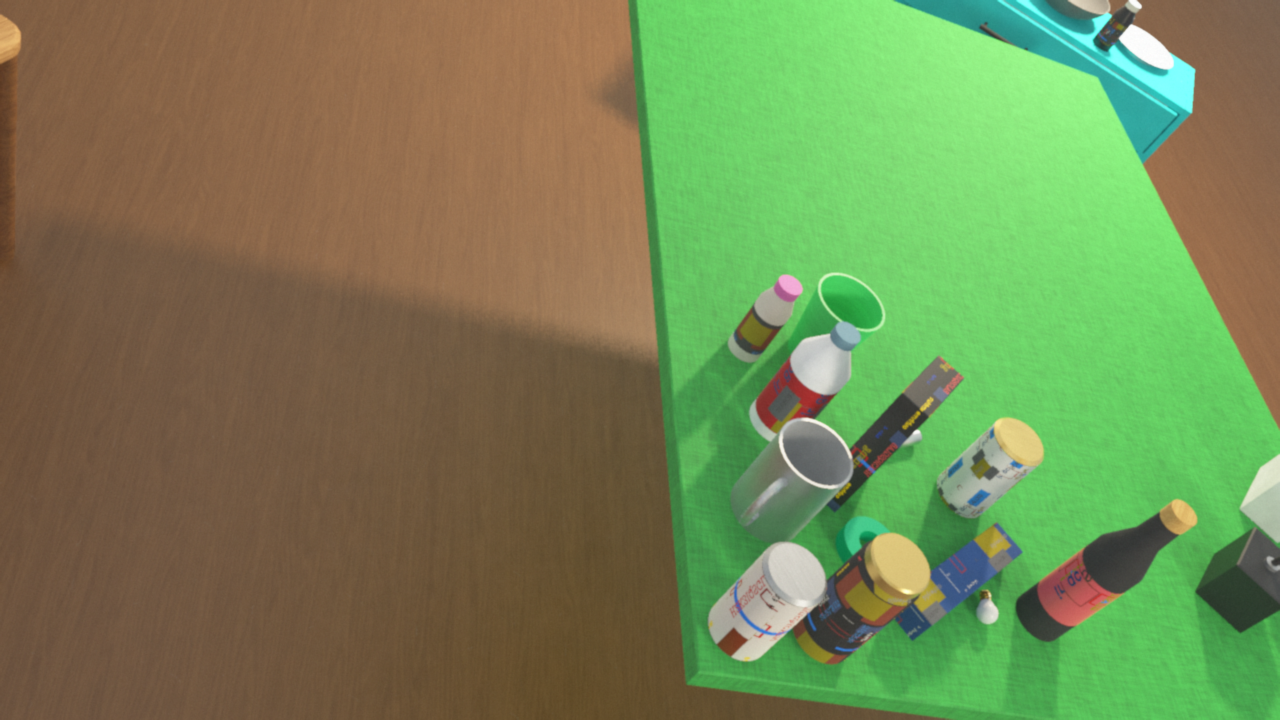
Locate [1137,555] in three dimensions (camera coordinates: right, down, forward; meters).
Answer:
(0.508, 0.200, 1.163)

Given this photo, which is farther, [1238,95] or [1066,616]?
[1238,95]

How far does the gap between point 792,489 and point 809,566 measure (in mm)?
114

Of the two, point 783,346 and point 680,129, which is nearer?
point 783,346

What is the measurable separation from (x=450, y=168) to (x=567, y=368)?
1.846 feet

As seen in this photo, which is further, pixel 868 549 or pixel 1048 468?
pixel 1048 468

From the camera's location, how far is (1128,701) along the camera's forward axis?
1268mm

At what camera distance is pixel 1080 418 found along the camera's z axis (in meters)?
1.566

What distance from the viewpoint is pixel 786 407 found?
125.8 centimetres

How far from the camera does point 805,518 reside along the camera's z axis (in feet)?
3.849

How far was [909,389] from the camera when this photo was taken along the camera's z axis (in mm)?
1153

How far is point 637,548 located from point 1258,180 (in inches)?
131.59

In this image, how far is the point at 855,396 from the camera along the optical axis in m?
1.406

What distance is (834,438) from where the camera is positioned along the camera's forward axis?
3.883 feet

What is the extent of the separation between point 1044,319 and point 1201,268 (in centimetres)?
228.1

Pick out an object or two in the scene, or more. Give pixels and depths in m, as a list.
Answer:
- cup (844, 305): 1.407 m
- bulb (986, 608): 1.241 m

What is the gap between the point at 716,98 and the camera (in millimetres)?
1704

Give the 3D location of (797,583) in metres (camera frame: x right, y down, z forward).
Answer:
(0.141, 0.201, 1.022)
